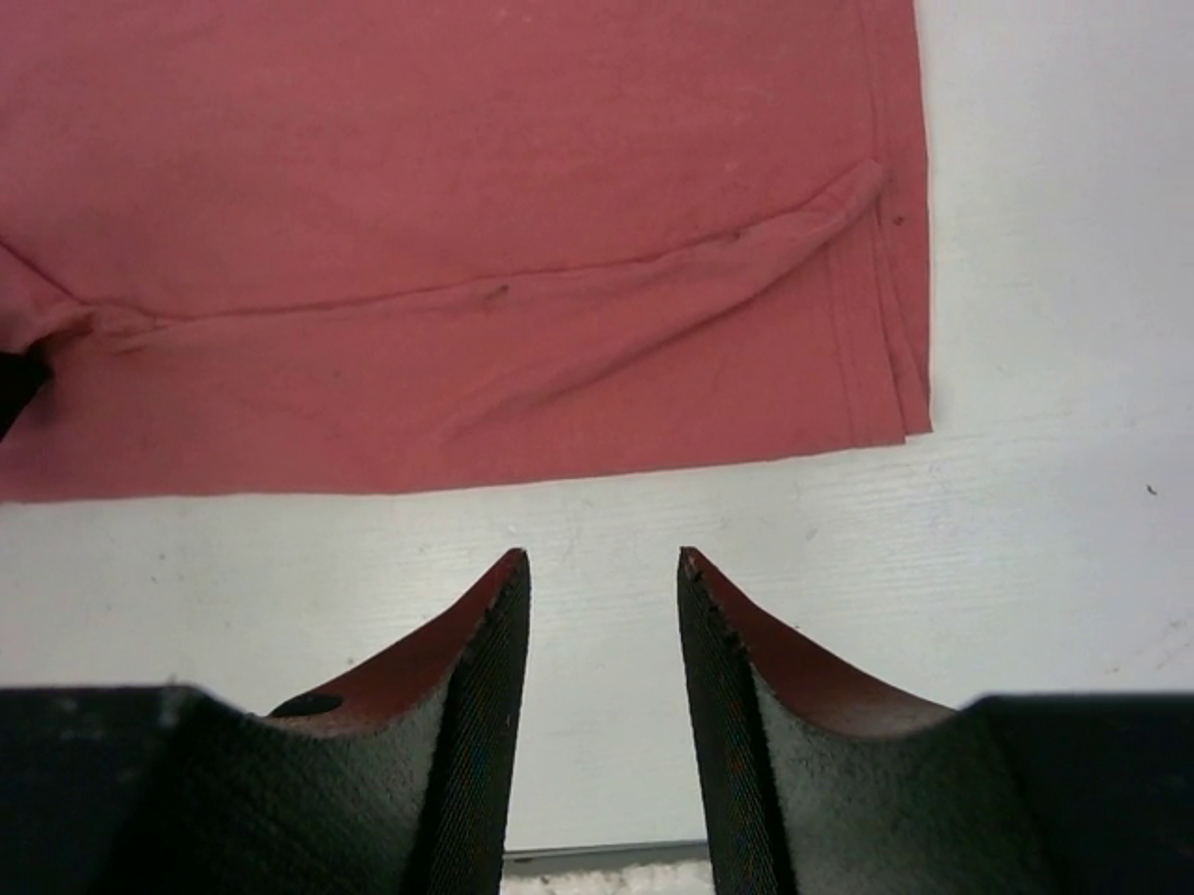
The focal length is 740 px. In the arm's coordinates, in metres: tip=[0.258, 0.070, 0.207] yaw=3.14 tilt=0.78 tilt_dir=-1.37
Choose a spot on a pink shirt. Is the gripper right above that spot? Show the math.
Pink shirt: at (467, 226)
Spot straight below the gripper: (694, 450)
Offset right in the picture ~ -0.107 m
Offset up in the picture ~ 0.104 m
Picture right, in the arm's axes = (cos(yaw), sin(yaw)) = (cos(3.14), sin(3.14)) = (-1.000, 0.002)
Picture up, in the arm's axes = (-sin(yaw), cos(yaw)) = (-0.002, -1.000)
Move = offset right * picture right + offset up * picture up = -0.107 * (-1.000, 0.002) + 0.104 * (-0.002, -1.000) = (0.107, -0.104) m
Goal = tip + move = (0.258, 0.070) + (0.107, -0.104) = (0.365, -0.034) m
Distance to move = sqrt(0.107**2 + (-0.104)**2) = 0.149 m
Lined up (within 0.02 m)? 0.149 >= 0.02, so no
